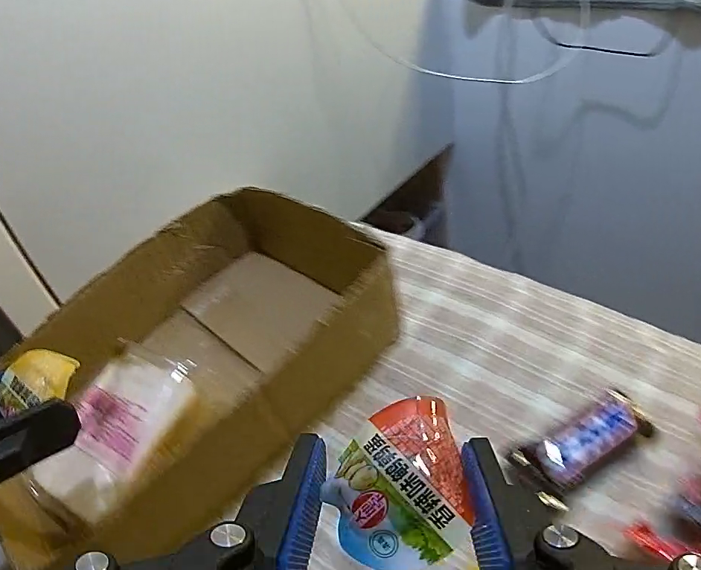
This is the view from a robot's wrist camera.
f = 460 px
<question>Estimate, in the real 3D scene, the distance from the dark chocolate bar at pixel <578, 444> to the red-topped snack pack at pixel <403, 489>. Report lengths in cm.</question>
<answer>13.0 centimetres</answer>
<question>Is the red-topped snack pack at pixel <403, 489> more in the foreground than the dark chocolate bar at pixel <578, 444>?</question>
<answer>yes</answer>
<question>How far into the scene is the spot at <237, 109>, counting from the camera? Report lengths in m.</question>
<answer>0.412 metres</answer>
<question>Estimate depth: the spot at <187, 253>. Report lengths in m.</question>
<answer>0.335 metres</answer>
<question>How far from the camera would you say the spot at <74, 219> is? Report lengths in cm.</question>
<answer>31.8 centimetres</answer>
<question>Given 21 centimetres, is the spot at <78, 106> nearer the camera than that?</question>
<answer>no</answer>
